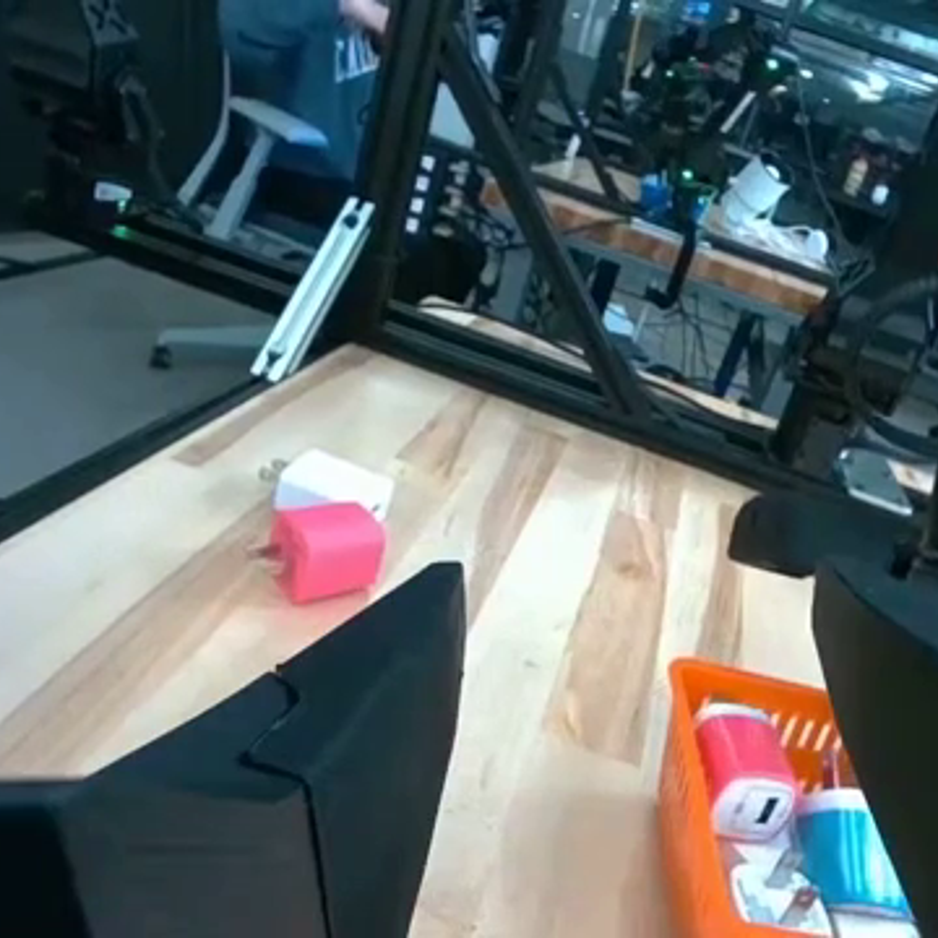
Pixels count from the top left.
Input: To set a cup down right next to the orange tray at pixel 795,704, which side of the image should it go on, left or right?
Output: Right
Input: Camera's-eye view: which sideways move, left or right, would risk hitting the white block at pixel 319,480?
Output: Left
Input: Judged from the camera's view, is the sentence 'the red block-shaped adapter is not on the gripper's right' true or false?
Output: True
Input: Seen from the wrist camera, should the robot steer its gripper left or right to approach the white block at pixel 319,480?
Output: Left
